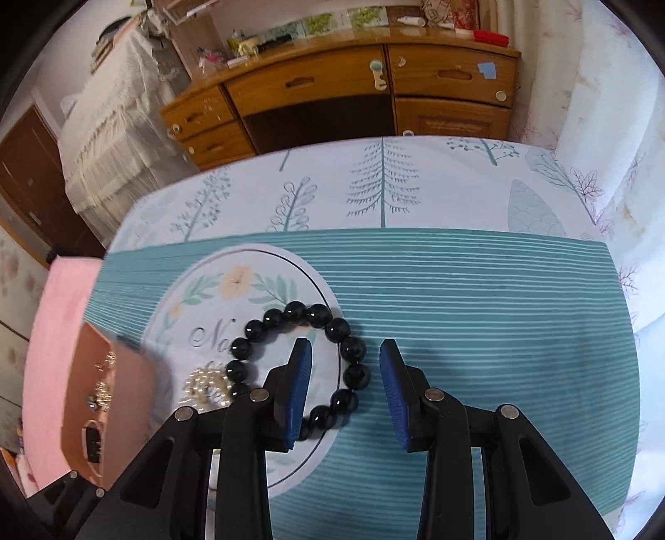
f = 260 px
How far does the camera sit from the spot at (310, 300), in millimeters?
About 171 mm from the camera.

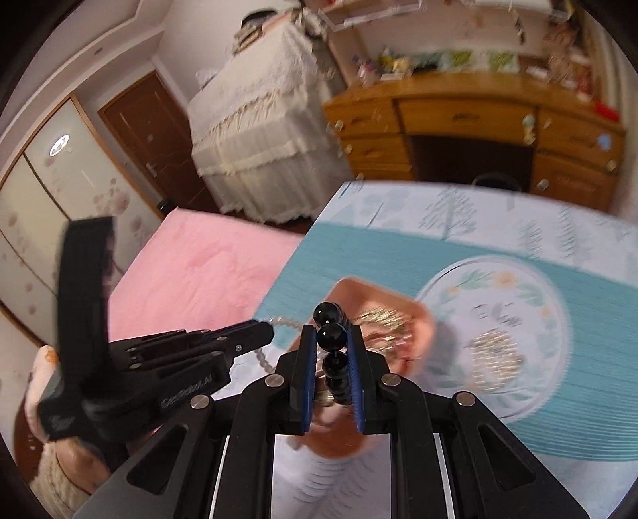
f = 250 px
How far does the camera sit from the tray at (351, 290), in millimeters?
About 309 mm from the camera.

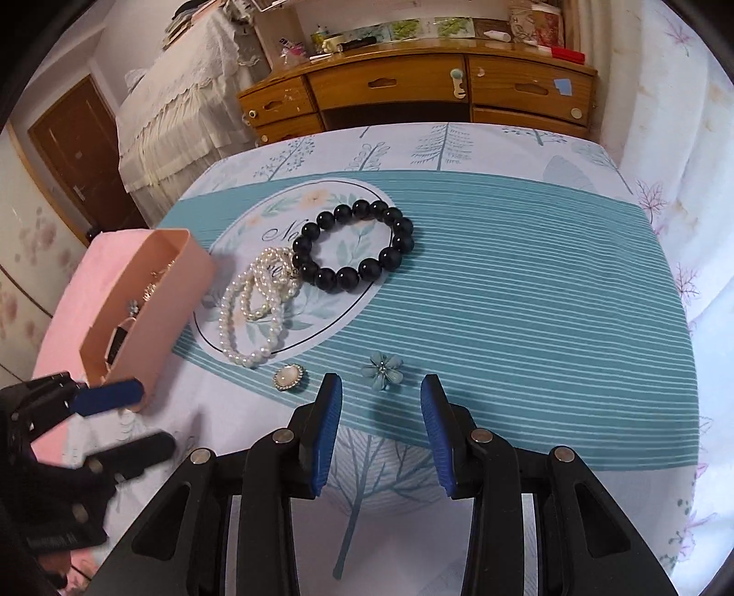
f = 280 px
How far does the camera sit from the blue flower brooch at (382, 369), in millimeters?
About 151 mm from the camera.

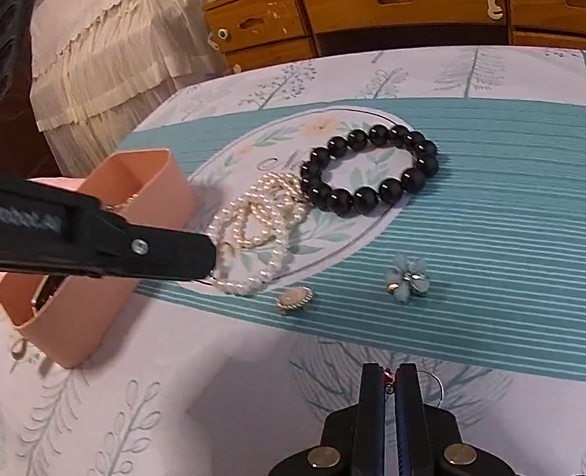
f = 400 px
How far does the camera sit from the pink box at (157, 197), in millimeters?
About 279 mm from the camera.

